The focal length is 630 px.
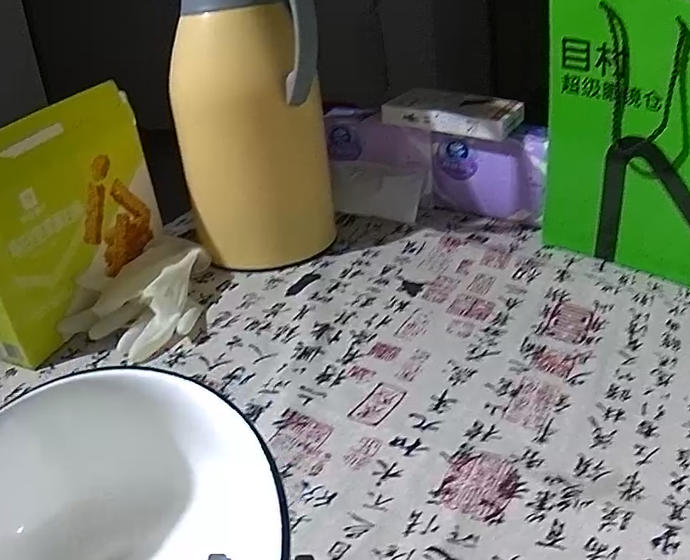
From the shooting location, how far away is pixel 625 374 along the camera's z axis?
1.495 feet

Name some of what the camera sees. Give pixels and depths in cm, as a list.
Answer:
- jug [247, 104]: 54.5 cm

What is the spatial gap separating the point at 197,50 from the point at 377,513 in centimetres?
42.0

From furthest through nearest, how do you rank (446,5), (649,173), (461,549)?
(446,5) → (649,173) → (461,549)

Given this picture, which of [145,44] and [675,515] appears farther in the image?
[145,44]

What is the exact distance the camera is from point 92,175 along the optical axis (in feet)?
1.80

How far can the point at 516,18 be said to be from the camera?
147.47 inches

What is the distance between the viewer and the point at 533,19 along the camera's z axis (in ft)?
12.90

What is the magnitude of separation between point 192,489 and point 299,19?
43.4cm

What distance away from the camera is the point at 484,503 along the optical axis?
35.3cm

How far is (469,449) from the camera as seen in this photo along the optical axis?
0.39 meters

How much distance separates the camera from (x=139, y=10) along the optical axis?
307.7 cm

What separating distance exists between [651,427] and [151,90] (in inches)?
133.92

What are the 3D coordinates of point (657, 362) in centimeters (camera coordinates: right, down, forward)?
(25.5, 5.4, 46.8)

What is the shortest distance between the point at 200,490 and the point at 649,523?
11.42 inches

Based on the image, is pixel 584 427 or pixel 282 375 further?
pixel 282 375

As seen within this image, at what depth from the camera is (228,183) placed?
58.4 centimetres

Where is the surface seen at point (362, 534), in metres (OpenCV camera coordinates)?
(0.012, 0.143, 0.338)
